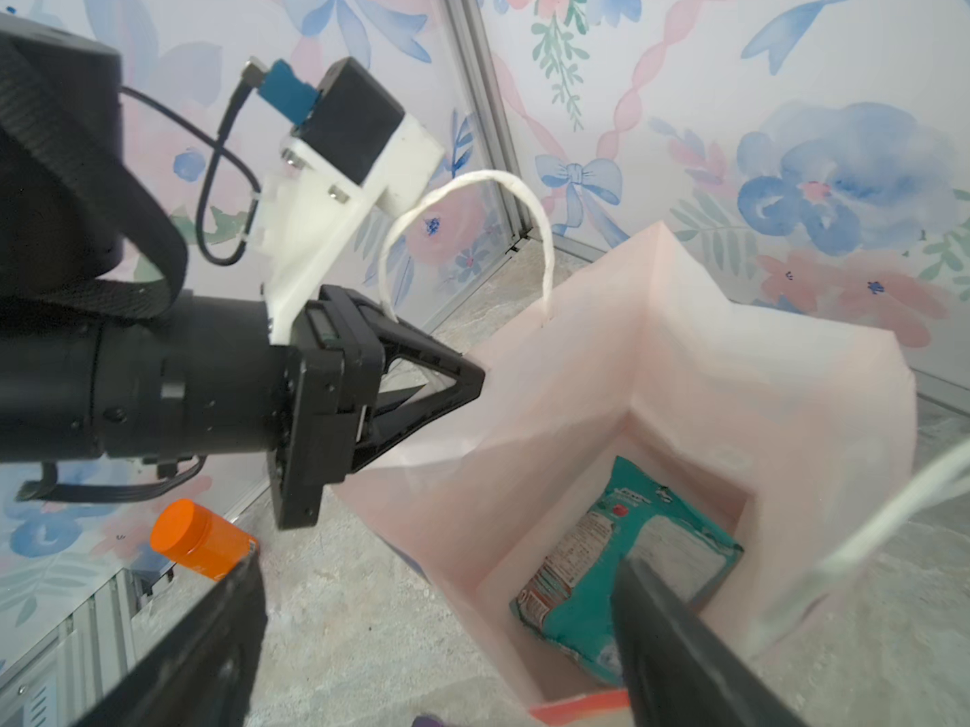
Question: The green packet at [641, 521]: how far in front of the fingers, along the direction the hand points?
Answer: 18.8 cm

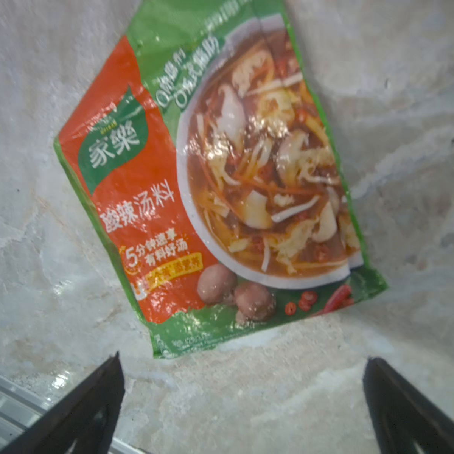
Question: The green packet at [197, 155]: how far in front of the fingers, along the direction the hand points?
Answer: 4.6 cm

